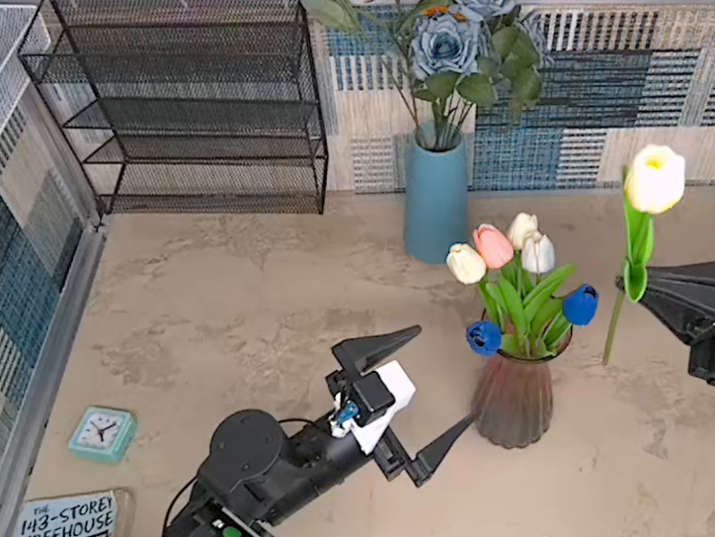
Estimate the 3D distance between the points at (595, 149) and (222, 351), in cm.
66.9
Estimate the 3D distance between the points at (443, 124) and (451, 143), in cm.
3.0
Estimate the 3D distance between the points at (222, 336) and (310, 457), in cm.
46.7
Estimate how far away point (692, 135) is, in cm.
121.5
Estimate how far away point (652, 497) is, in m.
0.91
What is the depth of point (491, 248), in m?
0.77
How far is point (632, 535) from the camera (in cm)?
88.6
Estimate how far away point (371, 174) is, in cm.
124.5
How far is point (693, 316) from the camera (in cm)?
55.8
